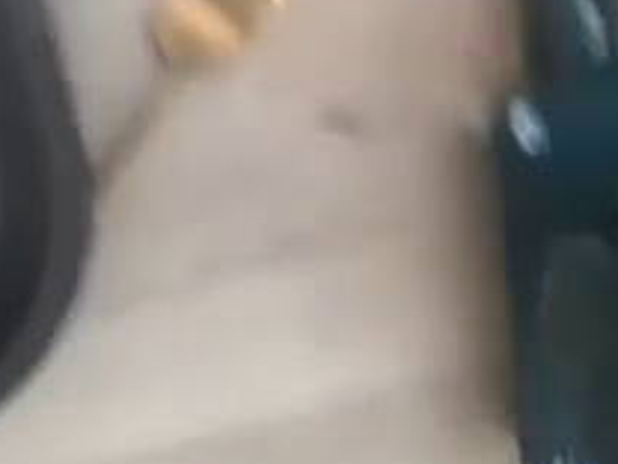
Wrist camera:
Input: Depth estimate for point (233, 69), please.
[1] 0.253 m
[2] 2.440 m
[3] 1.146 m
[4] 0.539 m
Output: [1] 0.253 m
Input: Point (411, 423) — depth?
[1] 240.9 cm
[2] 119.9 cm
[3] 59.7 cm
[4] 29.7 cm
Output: [4] 29.7 cm
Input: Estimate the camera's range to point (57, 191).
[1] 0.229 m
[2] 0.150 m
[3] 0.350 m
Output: [1] 0.229 m
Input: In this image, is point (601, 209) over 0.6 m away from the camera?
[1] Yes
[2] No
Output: [2] No
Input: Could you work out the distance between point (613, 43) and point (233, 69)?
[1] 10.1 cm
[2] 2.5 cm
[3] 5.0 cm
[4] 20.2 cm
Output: [1] 10.1 cm
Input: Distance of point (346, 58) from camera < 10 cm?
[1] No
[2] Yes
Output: [1] No
